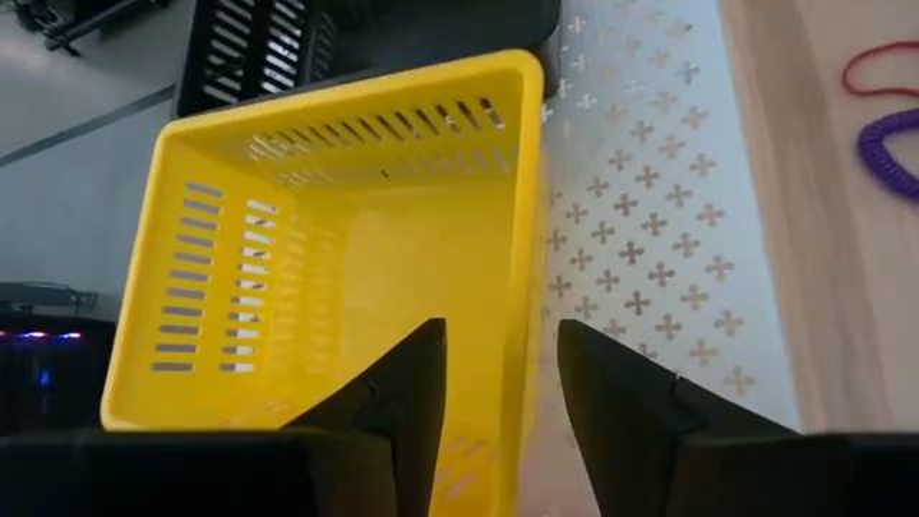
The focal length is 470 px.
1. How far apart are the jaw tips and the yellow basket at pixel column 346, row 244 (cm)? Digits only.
11.1
